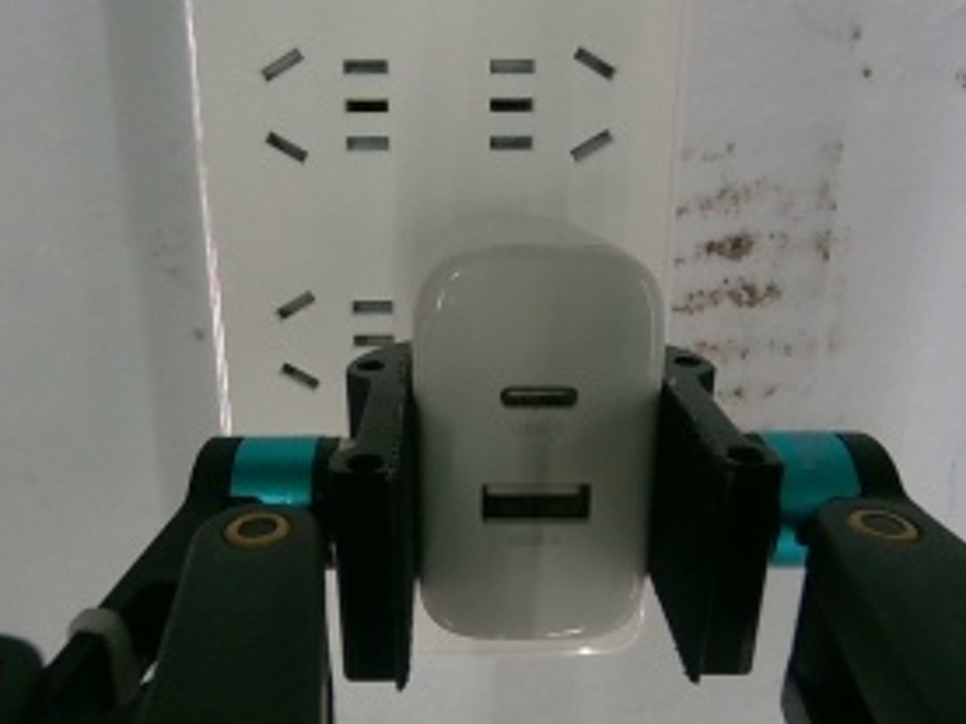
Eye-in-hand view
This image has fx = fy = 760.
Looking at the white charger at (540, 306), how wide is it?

Roughly 3 cm.

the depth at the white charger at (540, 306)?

Roughly 9 cm.

